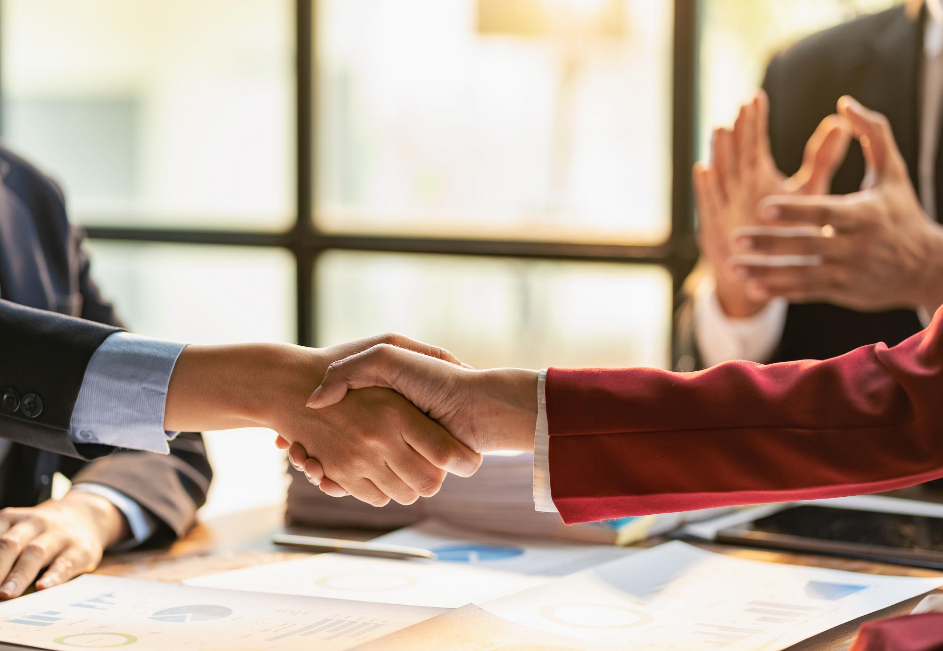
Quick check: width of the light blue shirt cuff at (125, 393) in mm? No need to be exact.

82

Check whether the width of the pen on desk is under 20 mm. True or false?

True

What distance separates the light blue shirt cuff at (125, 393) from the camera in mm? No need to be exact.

1074

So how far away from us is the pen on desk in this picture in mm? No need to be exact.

1143

